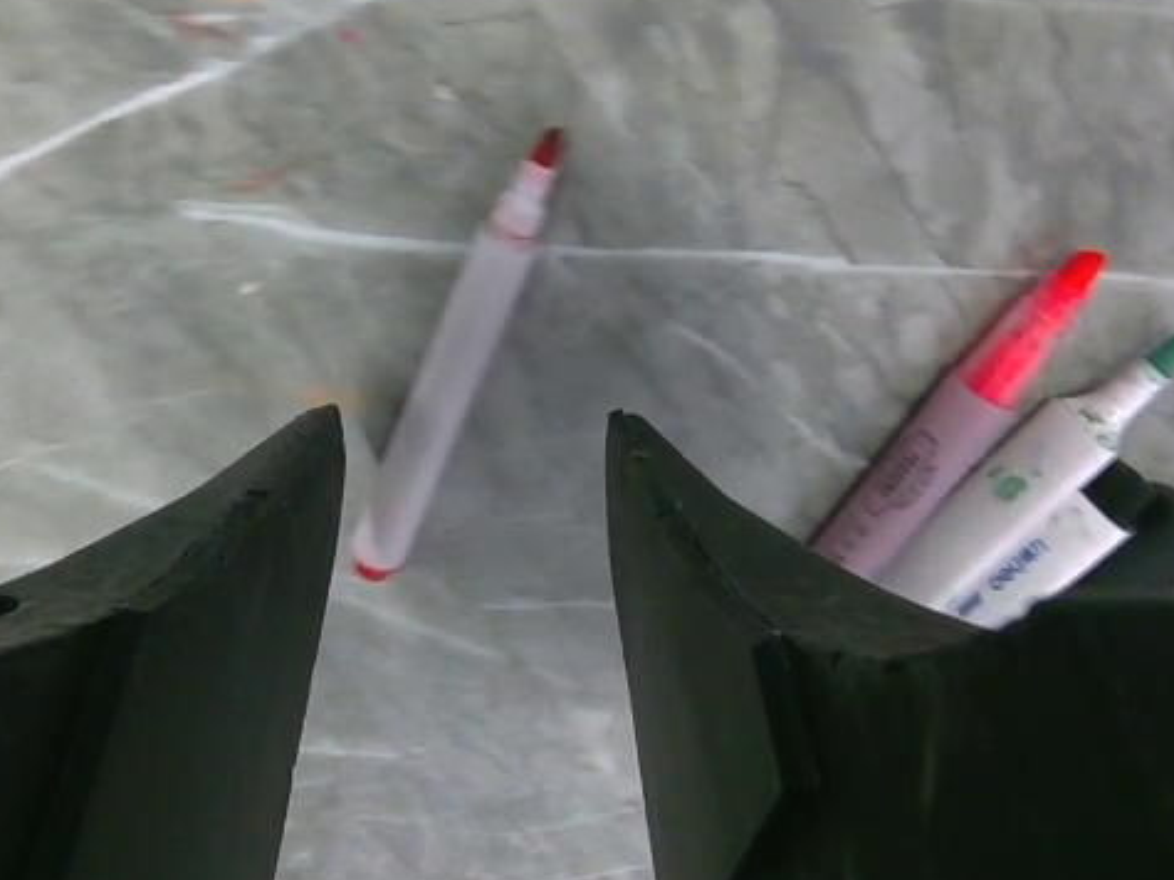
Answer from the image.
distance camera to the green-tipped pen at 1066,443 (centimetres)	15
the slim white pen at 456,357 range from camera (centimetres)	16
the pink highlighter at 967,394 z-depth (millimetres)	150
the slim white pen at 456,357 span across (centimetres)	1
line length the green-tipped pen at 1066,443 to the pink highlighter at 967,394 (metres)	0.02
